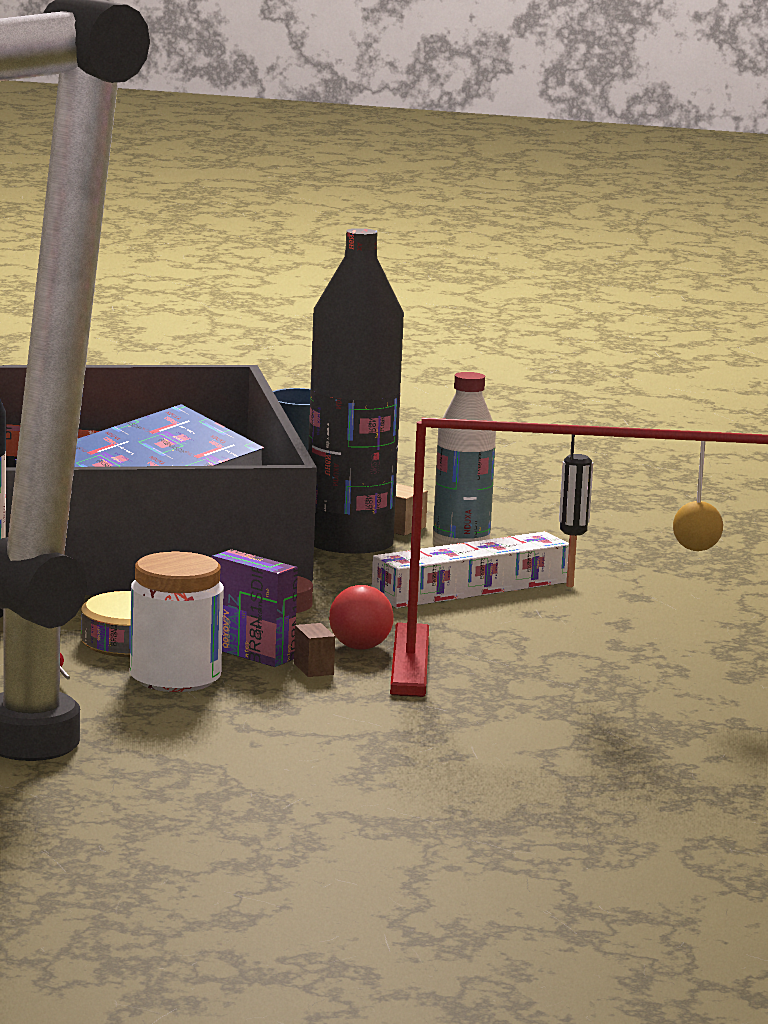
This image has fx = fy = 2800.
Between the block at (314, 649) and point (215, 415), the one that comes first in depth is the block at (314, 649).
Between point (226, 81) and the box at (473, 568), the one that comes first in depth is the box at (473, 568).
Between point (113, 170) and the jar at (176, 622), the one that comes first in depth is the jar at (176, 622).
From the look of it, point (436, 639) is two hundred fifty centimetres from the camera.
